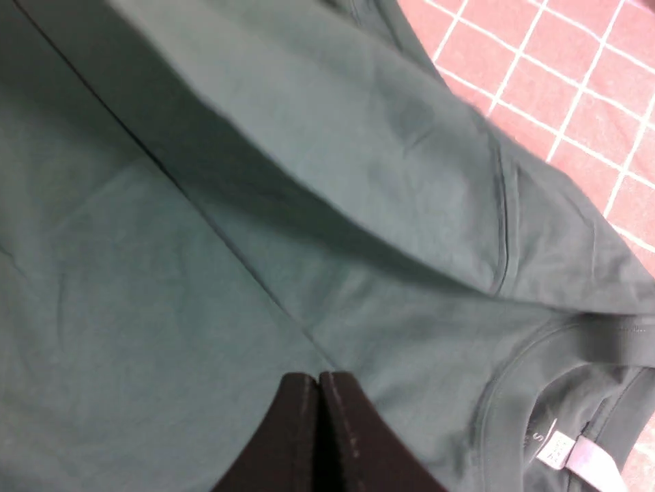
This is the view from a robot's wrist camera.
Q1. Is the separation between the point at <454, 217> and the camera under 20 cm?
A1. Nope

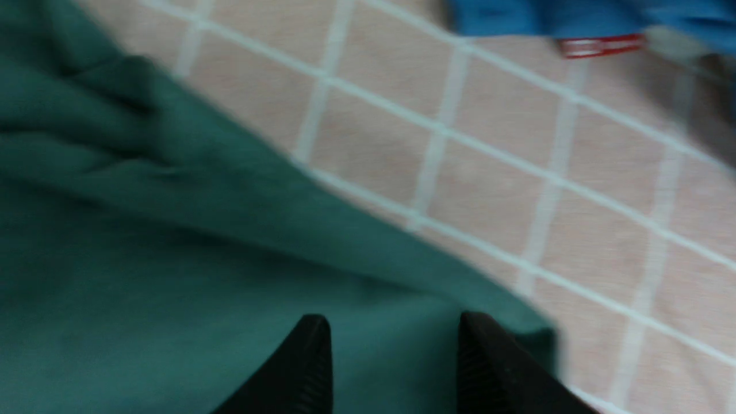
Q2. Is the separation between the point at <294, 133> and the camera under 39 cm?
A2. Yep

